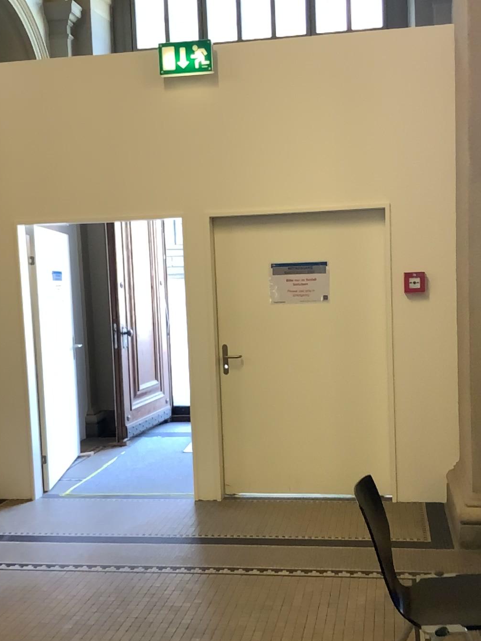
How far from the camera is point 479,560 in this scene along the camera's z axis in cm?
390

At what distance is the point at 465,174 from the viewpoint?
428cm

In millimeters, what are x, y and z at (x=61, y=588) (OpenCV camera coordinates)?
(-910, 1366, 3882)

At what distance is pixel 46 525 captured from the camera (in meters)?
4.86

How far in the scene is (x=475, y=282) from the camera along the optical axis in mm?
4183

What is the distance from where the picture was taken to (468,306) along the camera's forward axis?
423cm

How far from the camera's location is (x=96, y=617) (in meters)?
3.53

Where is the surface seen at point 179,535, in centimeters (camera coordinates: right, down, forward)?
(-37, 130, 460)

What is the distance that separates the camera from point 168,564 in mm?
4165

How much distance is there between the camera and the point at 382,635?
323 centimetres

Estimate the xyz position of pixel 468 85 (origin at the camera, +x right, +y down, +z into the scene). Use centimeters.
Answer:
(126, -130, 419)

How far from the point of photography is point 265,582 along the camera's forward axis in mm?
3867
